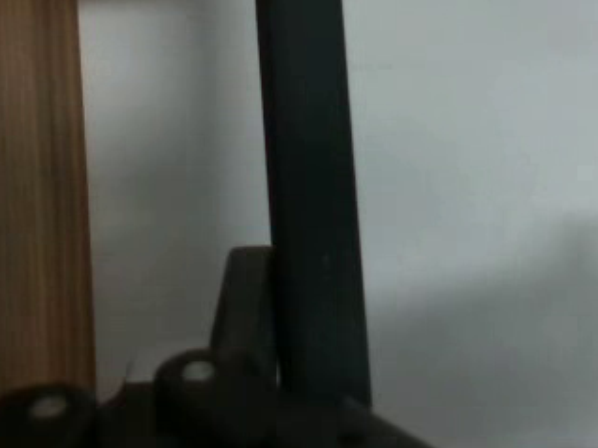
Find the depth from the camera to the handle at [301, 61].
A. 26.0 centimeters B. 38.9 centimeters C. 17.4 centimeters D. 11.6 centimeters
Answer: C
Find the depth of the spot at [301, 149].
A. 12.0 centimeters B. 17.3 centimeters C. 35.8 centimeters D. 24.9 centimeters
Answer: B
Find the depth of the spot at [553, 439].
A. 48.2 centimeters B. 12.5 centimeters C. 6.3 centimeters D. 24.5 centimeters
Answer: D
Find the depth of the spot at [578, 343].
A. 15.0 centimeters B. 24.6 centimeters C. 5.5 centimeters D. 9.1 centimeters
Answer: B
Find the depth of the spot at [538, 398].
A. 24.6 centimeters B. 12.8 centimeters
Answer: A
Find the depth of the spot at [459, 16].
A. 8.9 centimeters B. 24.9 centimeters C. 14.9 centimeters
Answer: B
